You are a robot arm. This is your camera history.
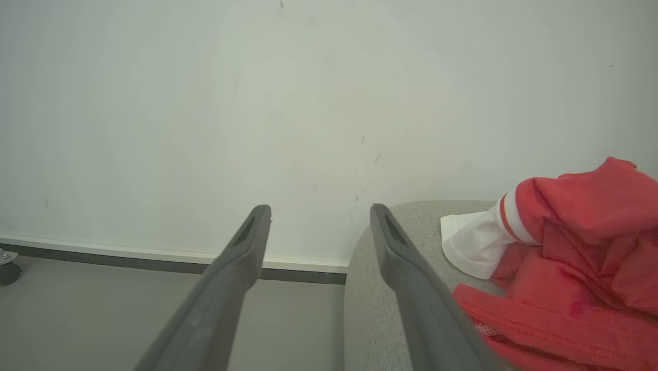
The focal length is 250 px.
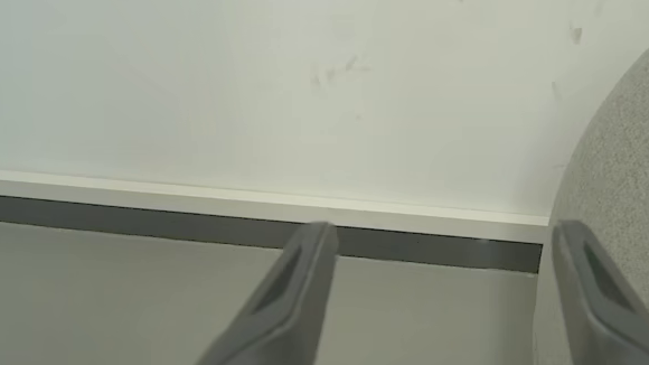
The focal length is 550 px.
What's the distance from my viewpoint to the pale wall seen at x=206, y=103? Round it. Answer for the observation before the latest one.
44 centimetres
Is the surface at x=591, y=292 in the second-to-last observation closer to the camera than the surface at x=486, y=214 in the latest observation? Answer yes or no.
yes
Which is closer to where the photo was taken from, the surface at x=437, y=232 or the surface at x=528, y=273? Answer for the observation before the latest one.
the surface at x=528, y=273
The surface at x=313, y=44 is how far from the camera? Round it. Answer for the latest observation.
45 centimetres
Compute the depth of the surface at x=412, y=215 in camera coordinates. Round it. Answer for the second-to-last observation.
34 centimetres
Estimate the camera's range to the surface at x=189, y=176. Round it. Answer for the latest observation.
56 centimetres
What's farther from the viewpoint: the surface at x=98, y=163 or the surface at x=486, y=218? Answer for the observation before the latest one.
the surface at x=98, y=163
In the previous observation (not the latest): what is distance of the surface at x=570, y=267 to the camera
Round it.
16 centimetres
